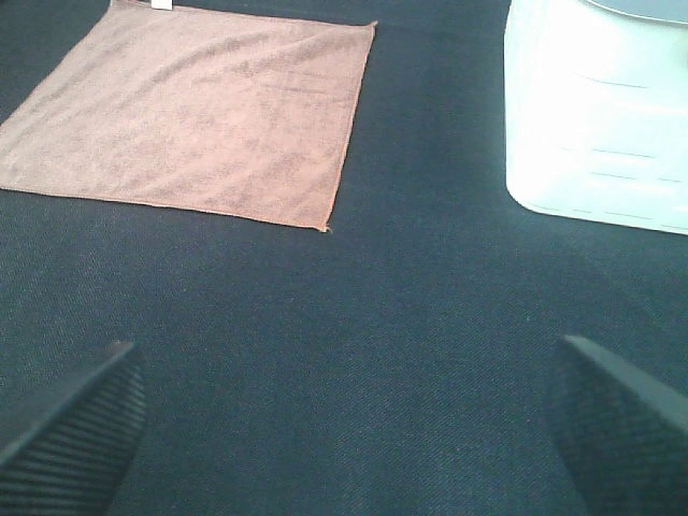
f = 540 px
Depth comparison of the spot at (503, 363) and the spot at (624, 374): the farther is the spot at (503, 363).
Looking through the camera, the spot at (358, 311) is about 0.411 m away.
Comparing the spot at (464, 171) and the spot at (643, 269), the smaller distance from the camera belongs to the spot at (643, 269).
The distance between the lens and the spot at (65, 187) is 0.481 m.
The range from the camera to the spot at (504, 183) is 0.504 m.
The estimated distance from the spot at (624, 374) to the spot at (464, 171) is 0.429 m.
